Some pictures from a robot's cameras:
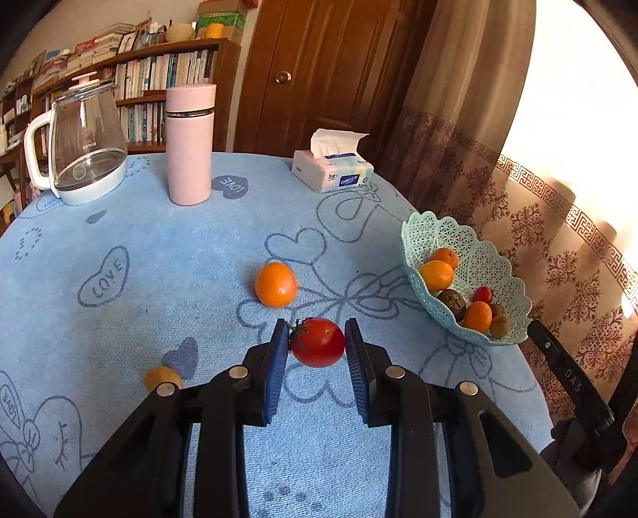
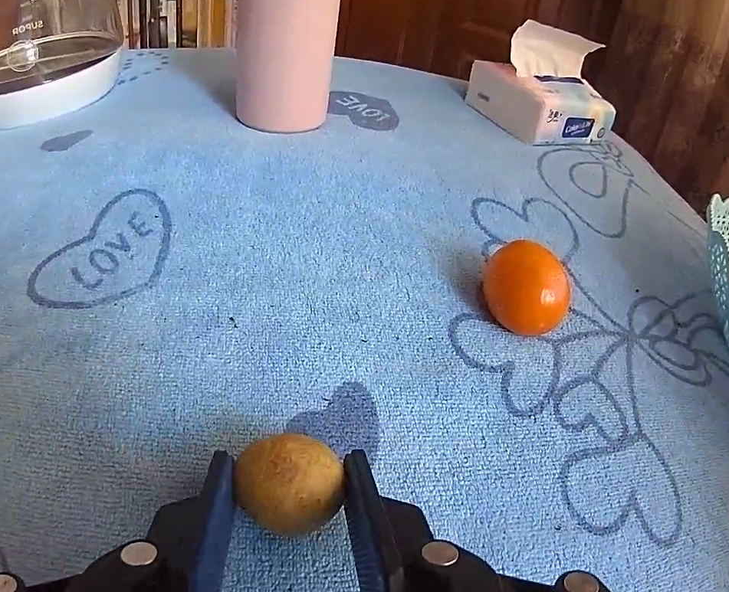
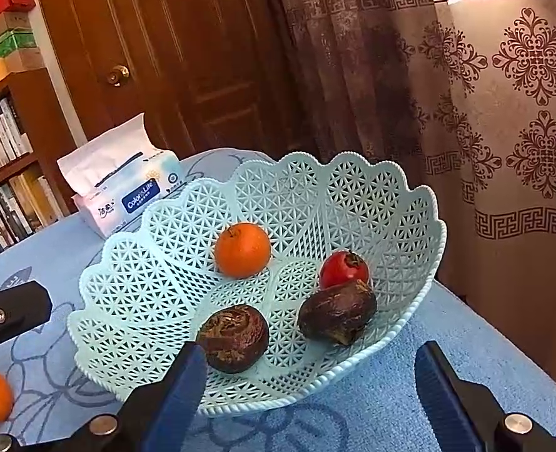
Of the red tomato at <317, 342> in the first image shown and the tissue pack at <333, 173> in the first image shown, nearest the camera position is the red tomato.
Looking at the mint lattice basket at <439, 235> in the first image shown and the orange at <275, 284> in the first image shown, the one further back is the mint lattice basket.
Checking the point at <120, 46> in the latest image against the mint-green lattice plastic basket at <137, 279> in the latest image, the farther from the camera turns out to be the point at <120, 46> in the latest image.
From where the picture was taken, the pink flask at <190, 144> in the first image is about 24.5 centimetres away.
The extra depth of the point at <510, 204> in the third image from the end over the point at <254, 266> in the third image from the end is 26.3 centimetres.
